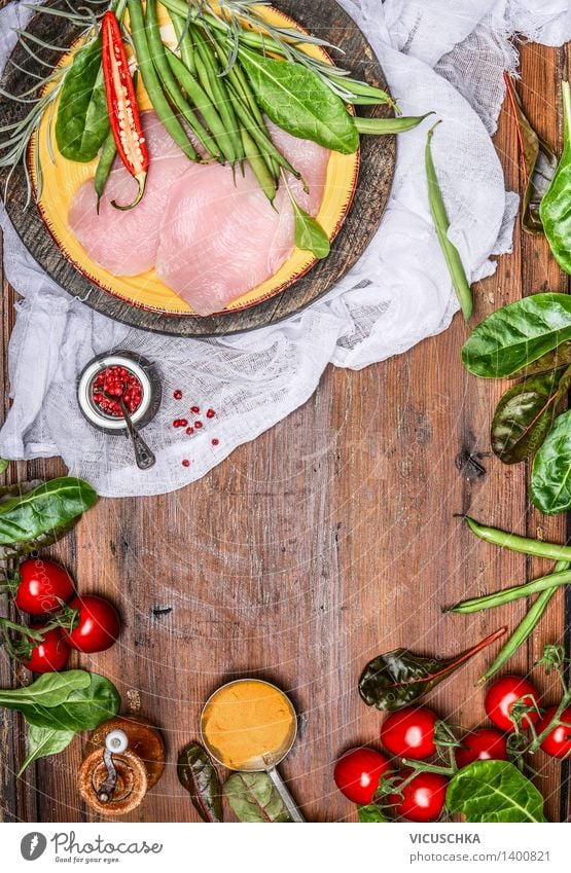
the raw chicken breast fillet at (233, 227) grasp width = 8.5 cm
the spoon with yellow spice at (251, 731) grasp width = 6.3 cm
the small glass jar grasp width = 5.5 cm
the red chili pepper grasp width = 1.7 cm
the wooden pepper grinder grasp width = 5.0 cm
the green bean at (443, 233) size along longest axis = 12.5 cm
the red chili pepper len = 11.8 cm
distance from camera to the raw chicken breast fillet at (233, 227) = 63.5 cm
